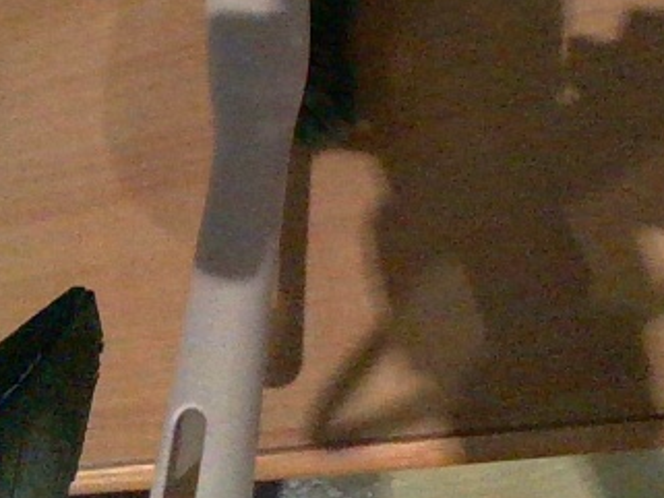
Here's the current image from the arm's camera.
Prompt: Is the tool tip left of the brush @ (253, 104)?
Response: Nope

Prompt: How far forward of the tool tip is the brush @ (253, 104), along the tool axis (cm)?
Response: 17.3 cm

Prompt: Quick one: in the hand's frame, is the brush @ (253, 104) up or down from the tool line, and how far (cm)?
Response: 6.2 cm down

